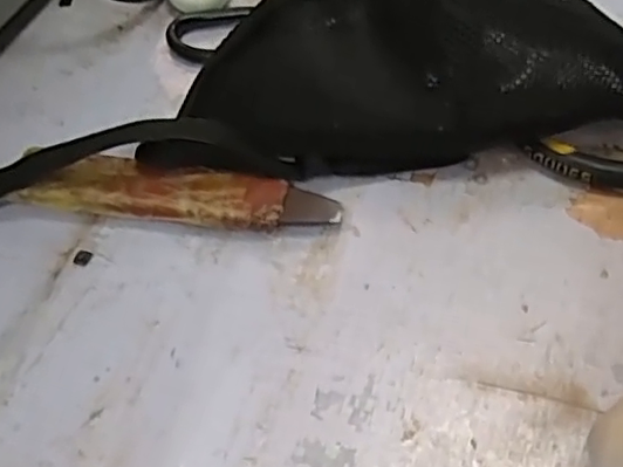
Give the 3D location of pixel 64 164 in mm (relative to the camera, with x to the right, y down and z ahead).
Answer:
(-135, -38, 405)

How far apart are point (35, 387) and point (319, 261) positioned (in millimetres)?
150

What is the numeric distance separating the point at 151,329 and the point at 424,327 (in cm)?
13.8

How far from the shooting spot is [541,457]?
0.30m

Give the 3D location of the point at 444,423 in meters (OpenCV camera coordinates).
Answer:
(0.062, 0.088, 0.312)

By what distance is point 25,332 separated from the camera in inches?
14.42

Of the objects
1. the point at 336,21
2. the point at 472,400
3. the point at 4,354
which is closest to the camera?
the point at 472,400

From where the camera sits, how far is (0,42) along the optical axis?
503 millimetres

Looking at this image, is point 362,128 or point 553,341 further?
point 362,128

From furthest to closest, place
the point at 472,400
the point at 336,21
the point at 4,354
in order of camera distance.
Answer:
1. the point at 336,21
2. the point at 4,354
3. the point at 472,400

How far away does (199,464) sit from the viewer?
1.039 ft

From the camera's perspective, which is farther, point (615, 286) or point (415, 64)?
point (415, 64)

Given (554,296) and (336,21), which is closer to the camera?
(554,296)

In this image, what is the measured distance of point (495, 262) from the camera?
14.32 inches

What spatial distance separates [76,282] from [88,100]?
14.4cm

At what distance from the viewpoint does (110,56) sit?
493mm

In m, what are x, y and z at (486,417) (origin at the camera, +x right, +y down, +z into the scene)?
(0.082, 0.086, 0.313)

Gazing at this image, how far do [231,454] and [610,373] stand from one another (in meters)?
0.18

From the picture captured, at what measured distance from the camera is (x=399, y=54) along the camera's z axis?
1.298ft

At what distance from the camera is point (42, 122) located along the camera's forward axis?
454 mm

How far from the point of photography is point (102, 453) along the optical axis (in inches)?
12.78

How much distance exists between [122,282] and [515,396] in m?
0.21

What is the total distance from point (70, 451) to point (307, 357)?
0.11 meters
